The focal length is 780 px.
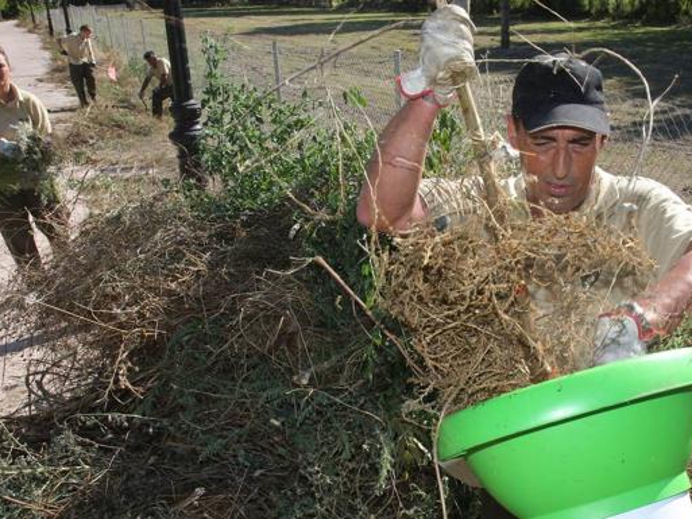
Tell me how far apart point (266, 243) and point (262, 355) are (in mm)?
566

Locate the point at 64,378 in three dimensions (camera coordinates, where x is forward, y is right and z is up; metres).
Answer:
(2.91, -1.04, -0.44)

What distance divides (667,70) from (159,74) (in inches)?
470

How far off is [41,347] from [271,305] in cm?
114

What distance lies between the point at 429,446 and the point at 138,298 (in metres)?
1.17

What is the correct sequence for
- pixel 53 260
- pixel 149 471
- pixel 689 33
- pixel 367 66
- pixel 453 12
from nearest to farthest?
pixel 453 12 < pixel 149 471 < pixel 53 260 < pixel 367 66 < pixel 689 33

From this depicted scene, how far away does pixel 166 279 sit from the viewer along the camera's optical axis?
2.79 m

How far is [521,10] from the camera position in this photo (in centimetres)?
3771

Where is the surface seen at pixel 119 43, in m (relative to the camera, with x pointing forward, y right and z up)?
(23.50, -6.80, 6.48)

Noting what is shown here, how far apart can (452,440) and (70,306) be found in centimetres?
191

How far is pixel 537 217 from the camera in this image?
186 centimetres

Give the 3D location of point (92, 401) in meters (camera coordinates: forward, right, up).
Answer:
(2.75, -0.89, -0.50)

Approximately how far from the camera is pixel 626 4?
2865 centimetres

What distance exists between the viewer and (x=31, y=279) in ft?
10.6

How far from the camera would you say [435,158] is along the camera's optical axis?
106 inches

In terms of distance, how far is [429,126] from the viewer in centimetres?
194

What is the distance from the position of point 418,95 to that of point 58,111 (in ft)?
49.8

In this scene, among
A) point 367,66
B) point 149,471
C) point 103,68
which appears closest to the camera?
point 149,471

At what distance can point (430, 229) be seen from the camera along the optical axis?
1723mm

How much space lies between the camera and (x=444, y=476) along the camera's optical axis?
2321mm

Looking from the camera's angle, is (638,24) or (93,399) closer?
(93,399)

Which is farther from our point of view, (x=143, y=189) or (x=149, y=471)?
(x=143, y=189)

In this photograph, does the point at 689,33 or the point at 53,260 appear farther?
the point at 689,33
